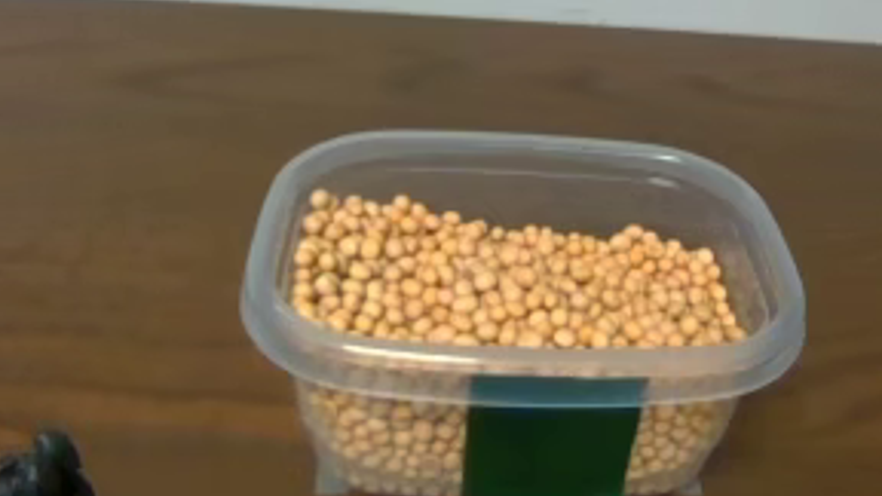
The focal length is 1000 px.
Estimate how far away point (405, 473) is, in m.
0.285
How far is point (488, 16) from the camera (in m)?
0.618
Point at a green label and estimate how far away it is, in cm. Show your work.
Pixel: (552, 427)
Endpoints: (470, 436), (628, 453)
Size in the image = √((628 - 470)² + (453 - 436)²) = 159 px
True size ≈ 4.5 cm
Depth = focal length · true size / size in the image = 1000 · 4.5 / 159 = 28.3 cm
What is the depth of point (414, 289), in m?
0.295
